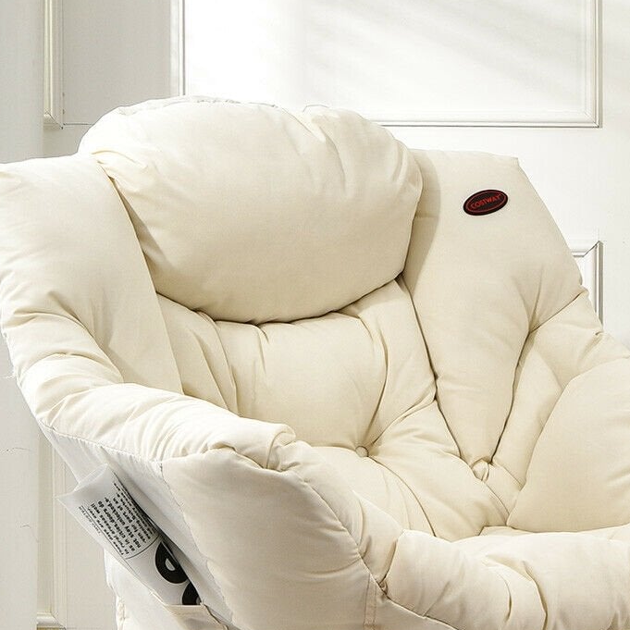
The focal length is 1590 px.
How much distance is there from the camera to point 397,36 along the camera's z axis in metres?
2.71

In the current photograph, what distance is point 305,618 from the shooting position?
4.86ft

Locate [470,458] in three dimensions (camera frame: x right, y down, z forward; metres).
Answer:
(0.21, 0.19, 2.10)

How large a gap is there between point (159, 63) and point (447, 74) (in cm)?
48

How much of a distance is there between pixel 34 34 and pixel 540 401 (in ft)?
3.42

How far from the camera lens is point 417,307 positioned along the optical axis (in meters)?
2.17

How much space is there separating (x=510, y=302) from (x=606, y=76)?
683 mm

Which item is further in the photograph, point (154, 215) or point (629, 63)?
point (629, 63)

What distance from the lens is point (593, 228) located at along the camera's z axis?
8.78ft

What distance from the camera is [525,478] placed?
2.09 metres

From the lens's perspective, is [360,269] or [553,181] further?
[553,181]

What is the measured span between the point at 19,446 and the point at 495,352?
85 cm

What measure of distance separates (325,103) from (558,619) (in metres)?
1.35

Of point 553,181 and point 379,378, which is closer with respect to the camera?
point 379,378

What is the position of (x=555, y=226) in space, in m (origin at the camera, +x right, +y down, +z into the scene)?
(0.34, -0.12, 2.24)

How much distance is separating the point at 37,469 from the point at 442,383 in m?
0.84

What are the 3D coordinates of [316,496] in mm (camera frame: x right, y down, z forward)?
(1, 164, 1441)

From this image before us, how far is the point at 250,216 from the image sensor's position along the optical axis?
6.53 ft

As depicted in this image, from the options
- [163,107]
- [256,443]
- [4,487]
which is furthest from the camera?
[4,487]

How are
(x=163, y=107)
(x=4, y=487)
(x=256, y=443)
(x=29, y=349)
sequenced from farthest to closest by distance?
(x=4, y=487)
(x=163, y=107)
(x=29, y=349)
(x=256, y=443)

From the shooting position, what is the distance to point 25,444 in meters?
2.58

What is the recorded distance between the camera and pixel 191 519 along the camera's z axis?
4.88ft

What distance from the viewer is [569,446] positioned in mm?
2024
